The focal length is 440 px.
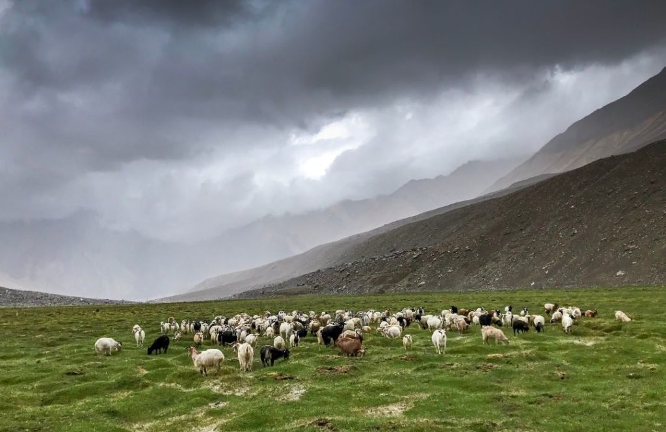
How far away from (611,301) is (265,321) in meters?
41.8

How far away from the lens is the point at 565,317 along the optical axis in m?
35.1

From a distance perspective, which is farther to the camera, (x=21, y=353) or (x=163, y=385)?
(x=21, y=353)

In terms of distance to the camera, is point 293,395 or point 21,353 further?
point 21,353

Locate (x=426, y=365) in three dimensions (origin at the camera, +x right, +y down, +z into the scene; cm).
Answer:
(572, 909, 2672)

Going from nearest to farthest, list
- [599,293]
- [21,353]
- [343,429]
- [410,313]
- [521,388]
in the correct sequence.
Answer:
[343,429], [521,388], [21,353], [410,313], [599,293]

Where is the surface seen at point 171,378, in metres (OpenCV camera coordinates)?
(-9.78, 9.82, 26.55)

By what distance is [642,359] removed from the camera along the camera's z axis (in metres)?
24.9

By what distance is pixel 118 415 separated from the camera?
20969 millimetres

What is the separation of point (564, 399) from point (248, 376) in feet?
54.5

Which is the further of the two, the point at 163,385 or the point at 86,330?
the point at 86,330

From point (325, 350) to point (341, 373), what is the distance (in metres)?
7.14

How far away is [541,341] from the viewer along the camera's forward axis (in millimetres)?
31672

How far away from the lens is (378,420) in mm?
18406

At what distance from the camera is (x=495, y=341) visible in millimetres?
32094

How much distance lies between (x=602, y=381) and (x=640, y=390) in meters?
1.96

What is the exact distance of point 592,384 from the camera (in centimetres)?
2123

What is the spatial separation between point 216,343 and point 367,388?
2036 cm

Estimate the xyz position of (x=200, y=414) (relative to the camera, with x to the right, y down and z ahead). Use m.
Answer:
(-6.16, 9.25, 20.42)

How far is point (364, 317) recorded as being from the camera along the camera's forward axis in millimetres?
46156

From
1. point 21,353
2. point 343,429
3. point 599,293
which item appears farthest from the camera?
point 599,293

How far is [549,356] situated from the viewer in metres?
27.0

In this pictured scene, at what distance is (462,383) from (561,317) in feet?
72.6
